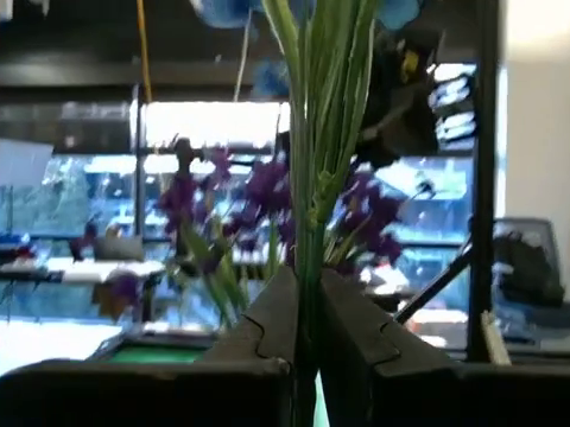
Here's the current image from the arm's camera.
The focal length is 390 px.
Q: depth of pixel (130, 96)
Roughly is fine.
A: approx. 11 ft
Q: Quick one: depth of pixel (89, 96)? Roughly is fine.
A: approx. 11 ft
Q: Tell me which of pixel (475, 259) and pixel (38, 202) is more distant from the lens.
A: pixel (38, 202)
Q: which of pixel (135, 284) and pixel (525, 88) does the camera see from farther away
A: pixel (525, 88)
Q: What depth would a depth sensor at the camera report for pixel (220, 132)? Roughly is fine.
A: approx. 11 ft
